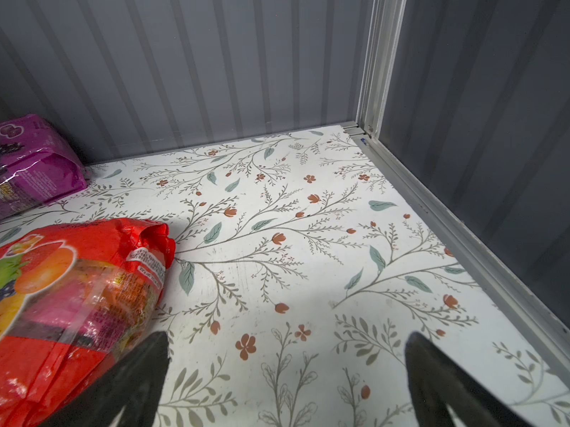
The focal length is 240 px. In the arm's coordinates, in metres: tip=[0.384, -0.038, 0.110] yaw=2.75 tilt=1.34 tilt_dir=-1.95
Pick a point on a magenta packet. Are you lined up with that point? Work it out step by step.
Magenta packet: pixel (19, 168)
Spot straight below the gripper: (289, 412)
Offset right in the image: about -0.324 m
Offset up in the image: about 0.217 m
Image right, in the arm's axes = (cos(yaw), sin(yaw)) = (cos(2.75), sin(2.75)) = (-0.924, 0.382)
Image up, in the arm's axes = (-sin(yaw), cos(yaw)) = (-0.382, -0.924)
Move = offset right * image right + offset up * image up = -0.324 * (-0.924, 0.382) + 0.217 * (-0.382, -0.924) = (0.216, -0.324) m
Target = tip + move = (0.384, -0.038) + (0.216, -0.324) = (0.600, -0.362) m
Distance to move = sqrt(0.216^2 + (-0.324)^2) = 0.389 m
Lined up (within 0.02 m)? 0.389 >= 0.02, so no
